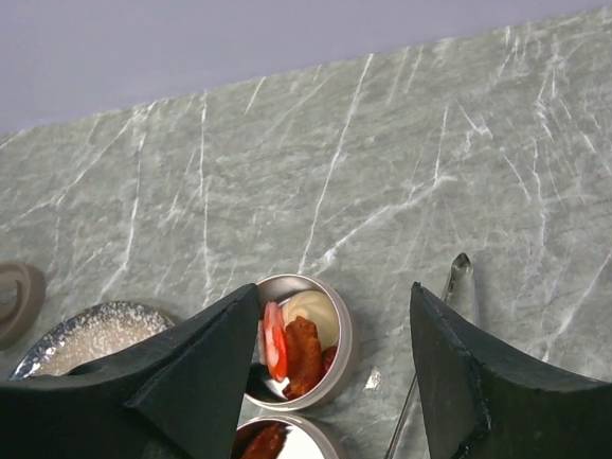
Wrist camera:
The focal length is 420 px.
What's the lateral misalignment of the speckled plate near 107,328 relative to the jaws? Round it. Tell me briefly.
Estimate: 0.26 meters left.
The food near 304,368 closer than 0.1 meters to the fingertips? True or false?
False.
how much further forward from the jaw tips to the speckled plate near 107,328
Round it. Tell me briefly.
About 0.14 meters along the axis.
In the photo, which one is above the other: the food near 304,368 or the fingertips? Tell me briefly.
The fingertips appear above the food near 304,368 in the photo.
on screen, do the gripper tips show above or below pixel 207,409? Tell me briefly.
The gripper tips appear above pixel 207,409 in the photo.
